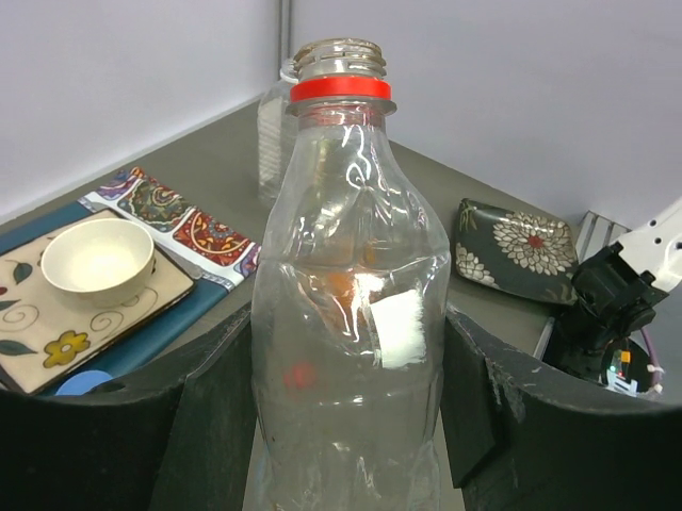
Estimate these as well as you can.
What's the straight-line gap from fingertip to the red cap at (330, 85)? 7.6 cm.
